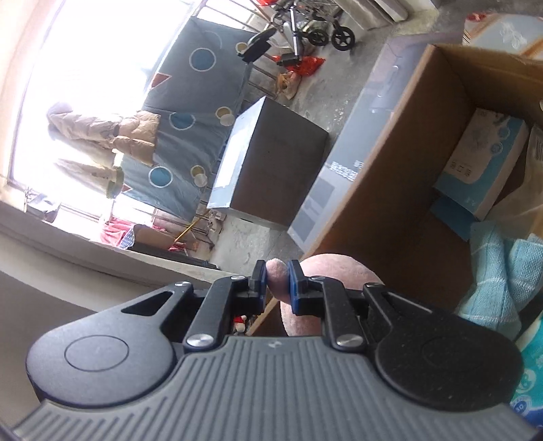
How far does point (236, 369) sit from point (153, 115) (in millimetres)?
2195

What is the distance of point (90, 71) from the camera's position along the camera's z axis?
1697 mm

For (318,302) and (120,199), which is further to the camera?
(120,199)

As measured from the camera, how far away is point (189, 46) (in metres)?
1.804

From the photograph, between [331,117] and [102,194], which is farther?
[102,194]

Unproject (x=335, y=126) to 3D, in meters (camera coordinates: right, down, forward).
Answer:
(0.317, -0.456, 1.319)

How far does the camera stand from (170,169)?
2.235 meters

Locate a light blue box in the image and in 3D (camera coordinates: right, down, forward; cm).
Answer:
(482, 163), at (22.0, -5.0, 20.5)

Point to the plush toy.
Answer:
(336,271)

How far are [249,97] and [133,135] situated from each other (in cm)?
112.6

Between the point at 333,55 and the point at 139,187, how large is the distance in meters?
2.077

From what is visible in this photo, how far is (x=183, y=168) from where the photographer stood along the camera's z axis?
7.457 ft

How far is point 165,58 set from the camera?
1.775 m

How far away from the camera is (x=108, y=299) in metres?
1.114

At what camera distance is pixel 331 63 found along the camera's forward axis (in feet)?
5.051

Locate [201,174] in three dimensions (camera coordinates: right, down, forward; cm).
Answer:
(-72.4, -33.6, 236.2)

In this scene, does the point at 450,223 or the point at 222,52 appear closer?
the point at 450,223

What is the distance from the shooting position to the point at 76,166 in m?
1.494

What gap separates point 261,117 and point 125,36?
1.918m
